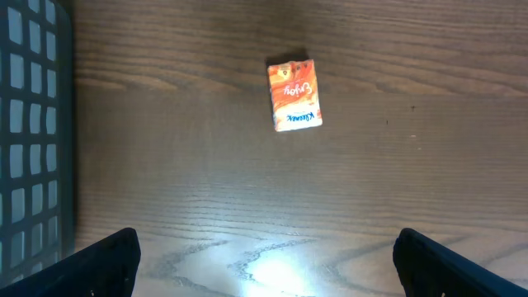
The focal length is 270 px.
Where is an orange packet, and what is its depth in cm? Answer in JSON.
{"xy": [292, 74], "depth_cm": 29.5}
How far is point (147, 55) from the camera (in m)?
0.315
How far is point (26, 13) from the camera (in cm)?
22.7
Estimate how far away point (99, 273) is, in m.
0.078
